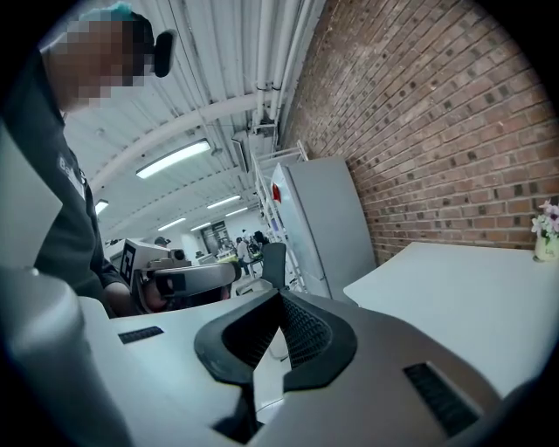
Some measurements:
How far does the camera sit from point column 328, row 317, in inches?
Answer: Approx. 2.4 in
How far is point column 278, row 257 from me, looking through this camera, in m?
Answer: Approx. 1.148 m
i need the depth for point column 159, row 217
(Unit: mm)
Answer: Approx. 3400 mm
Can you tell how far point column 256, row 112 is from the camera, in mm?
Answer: Approx. 1486 mm
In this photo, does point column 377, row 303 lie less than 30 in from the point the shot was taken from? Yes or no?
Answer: Yes
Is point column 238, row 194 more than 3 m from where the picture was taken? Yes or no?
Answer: Yes
